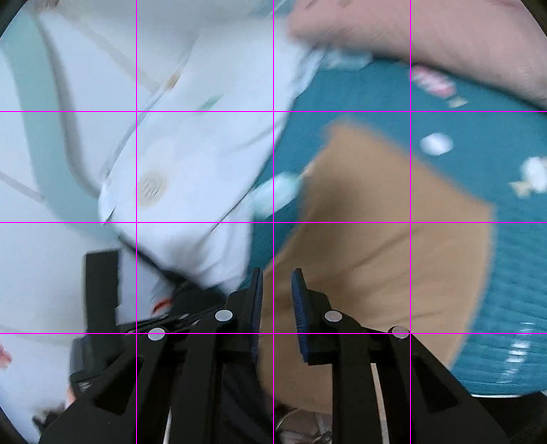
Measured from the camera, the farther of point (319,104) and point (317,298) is point (319,104).
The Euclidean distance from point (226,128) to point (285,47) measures 0.220 m.
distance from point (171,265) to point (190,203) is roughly 0.118 m
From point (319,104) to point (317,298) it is 0.396 m.
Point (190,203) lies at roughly 0.349 m from the camera.
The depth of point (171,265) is 0.361 m.
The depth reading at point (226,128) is 0.366 m.
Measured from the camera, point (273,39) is 0.349 m away.
